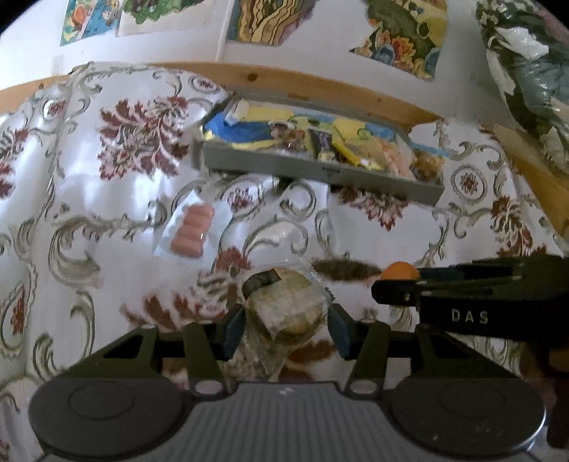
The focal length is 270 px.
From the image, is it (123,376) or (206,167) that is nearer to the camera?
(123,376)

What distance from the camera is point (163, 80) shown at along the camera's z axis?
35.2 cm

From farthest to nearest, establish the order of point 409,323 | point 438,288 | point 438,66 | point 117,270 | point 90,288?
point 438,66, point 409,323, point 117,270, point 90,288, point 438,288

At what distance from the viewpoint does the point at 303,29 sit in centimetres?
46.1

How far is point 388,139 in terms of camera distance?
1.640 ft

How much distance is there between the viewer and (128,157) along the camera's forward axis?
0.281 meters

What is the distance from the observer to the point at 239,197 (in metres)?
0.312

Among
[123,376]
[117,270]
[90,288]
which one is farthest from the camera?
[117,270]

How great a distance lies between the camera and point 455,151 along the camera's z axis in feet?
1.313

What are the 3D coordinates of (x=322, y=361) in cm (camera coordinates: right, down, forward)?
(2.6, 8.6, 18.2)

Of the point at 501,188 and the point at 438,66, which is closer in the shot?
the point at 501,188

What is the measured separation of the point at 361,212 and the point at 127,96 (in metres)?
0.397

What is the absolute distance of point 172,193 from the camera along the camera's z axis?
314 millimetres

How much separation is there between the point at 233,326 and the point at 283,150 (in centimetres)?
29.0

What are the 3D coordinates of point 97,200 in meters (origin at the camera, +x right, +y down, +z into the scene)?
(-0.209, -0.051, 0.233)

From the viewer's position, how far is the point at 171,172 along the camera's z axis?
32.2 centimetres

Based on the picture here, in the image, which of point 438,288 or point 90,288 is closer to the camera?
point 438,288

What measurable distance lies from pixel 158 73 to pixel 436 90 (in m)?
0.663

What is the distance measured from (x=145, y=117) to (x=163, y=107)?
0.121 feet

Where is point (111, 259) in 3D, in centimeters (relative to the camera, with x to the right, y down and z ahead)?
(-16.3, 1.2, 20.4)

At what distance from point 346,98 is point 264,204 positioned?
0.375 m

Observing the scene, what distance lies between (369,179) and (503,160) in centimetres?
25.6

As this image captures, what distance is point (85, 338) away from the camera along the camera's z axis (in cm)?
13.2
